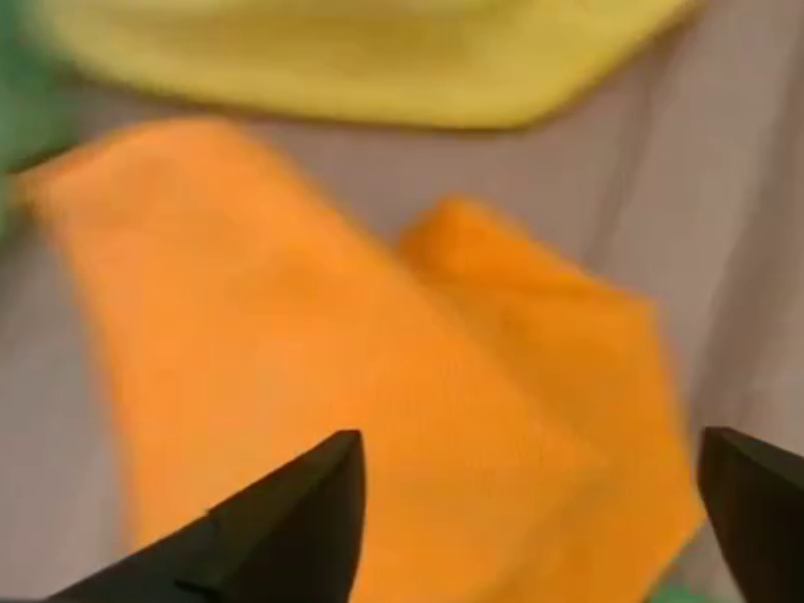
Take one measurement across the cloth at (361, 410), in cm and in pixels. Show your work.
Physical size ≈ 17.6 cm
Endpoints: (125, 482), (652, 322)
Apparent size = √((652 - 125)² + (482 - 322)²) = 551 px
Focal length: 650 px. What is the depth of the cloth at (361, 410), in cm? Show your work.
Depth = focal length × physical size / apparent size = 650 × 17.6 / 551 = 20.8 cm
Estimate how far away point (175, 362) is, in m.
0.202
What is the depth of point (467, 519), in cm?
18.2
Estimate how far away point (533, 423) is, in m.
0.176
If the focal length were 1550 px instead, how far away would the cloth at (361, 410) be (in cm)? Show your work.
Depth = focal length × physical size / apparent size = 1550 × 17.6 / 551 = 49.5 cm
